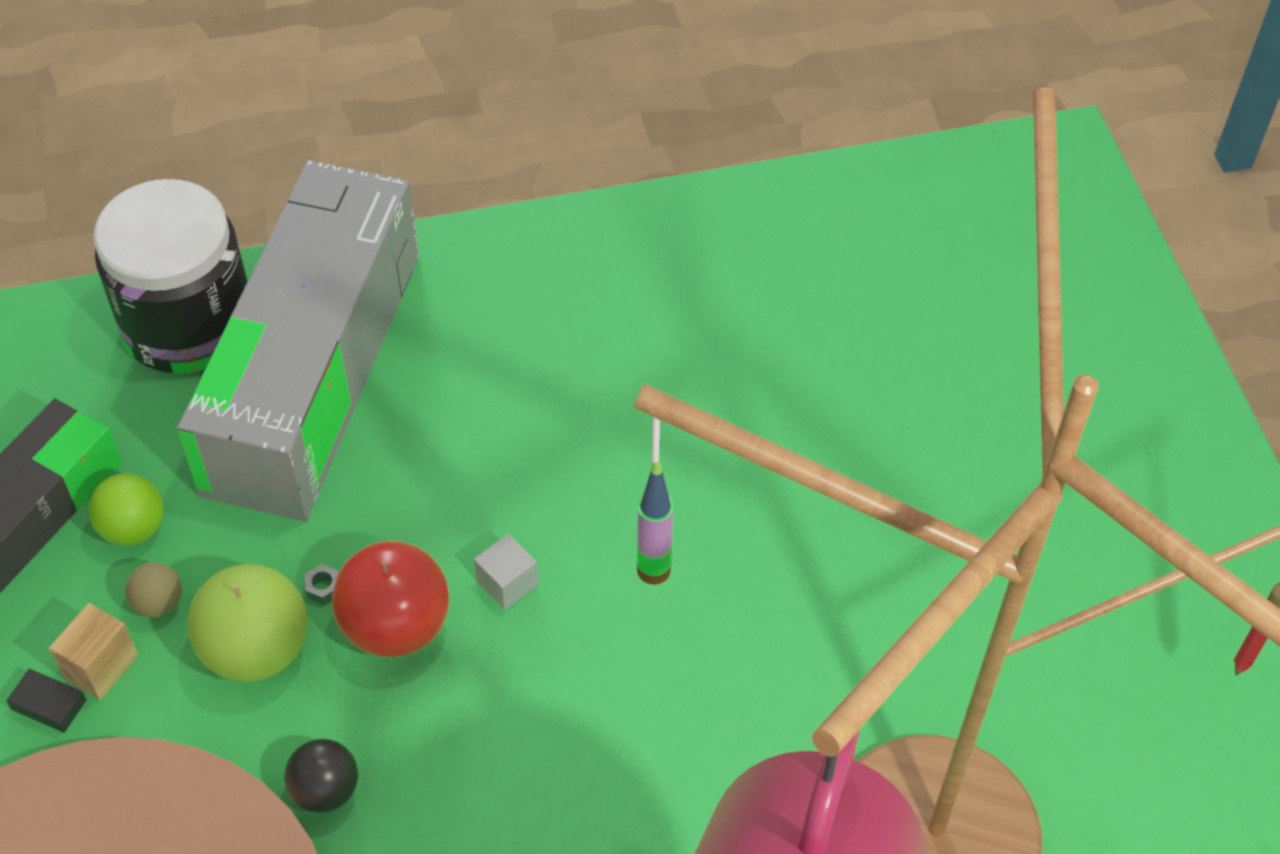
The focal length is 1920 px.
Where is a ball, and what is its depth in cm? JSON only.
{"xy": [126, 509], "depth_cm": 111.5}
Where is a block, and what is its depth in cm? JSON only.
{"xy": [94, 651], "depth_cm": 106.2}
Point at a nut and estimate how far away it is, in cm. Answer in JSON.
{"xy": [316, 578], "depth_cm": 112.8}
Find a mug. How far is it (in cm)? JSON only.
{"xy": [783, 820], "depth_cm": 70.5}
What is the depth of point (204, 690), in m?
1.09
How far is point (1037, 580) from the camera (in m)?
1.14
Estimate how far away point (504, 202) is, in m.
2.41
